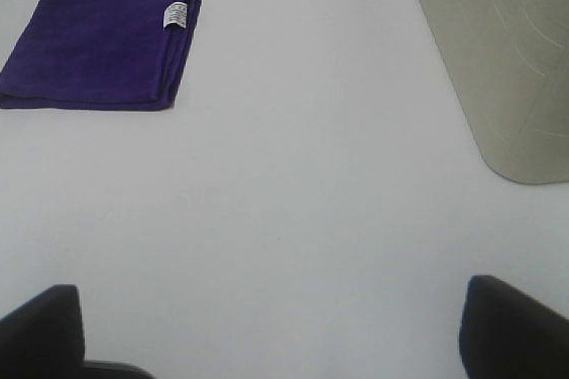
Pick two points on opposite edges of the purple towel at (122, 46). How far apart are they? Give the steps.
Real size ≈ 16.5 cm
Opposite edges: (16, 43), (188, 48)
Size in pixels = √((188 - 16)² + (48 - 43)²) = 172 px
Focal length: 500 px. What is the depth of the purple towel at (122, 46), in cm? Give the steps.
Distance = focal length × real size / size in pixels = 500 × 16.5 / 172 = 48.0 cm
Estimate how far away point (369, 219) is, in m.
0.378
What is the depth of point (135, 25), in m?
0.504
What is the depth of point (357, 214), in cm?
38.0
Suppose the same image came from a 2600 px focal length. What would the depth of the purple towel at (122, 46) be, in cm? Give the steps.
Distance = focal length × real size / size in pixels = 2600 × 16.5 / 172 = 249.4 cm
